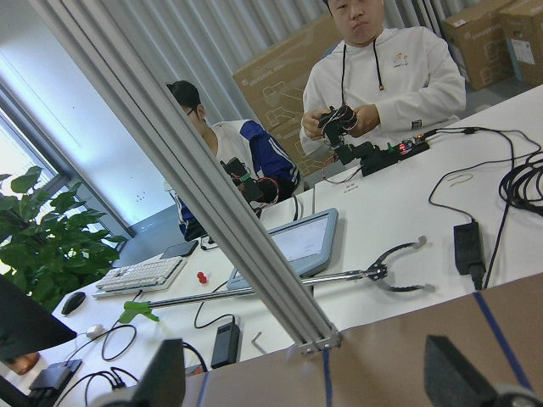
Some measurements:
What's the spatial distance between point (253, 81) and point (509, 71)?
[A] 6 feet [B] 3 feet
A
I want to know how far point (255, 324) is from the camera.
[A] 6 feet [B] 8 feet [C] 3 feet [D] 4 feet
C
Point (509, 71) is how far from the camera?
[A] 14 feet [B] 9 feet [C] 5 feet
B
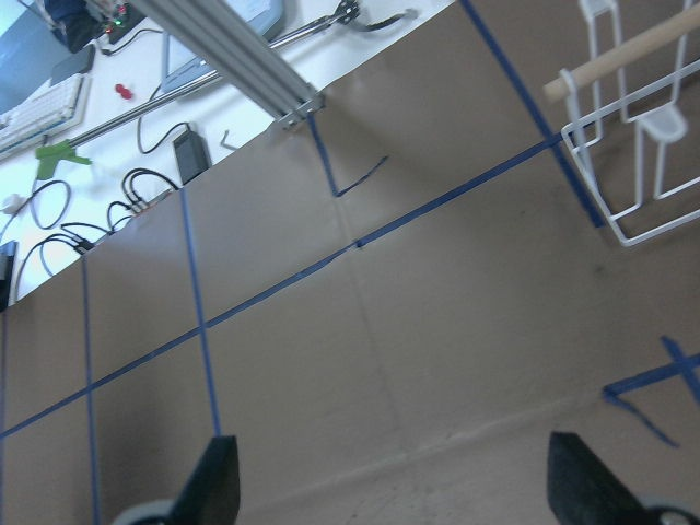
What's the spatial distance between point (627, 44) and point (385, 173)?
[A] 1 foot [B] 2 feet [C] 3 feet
A
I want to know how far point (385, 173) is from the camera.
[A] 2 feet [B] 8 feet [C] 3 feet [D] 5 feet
A
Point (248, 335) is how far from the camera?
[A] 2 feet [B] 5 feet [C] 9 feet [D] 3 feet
A
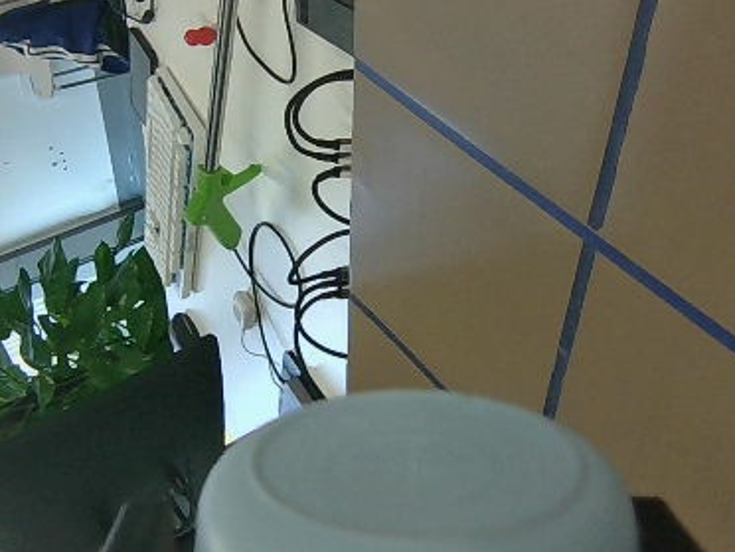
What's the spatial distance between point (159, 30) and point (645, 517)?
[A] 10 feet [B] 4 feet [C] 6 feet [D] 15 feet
B
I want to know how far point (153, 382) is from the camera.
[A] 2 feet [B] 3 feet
B
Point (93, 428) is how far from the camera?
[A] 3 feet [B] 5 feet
A
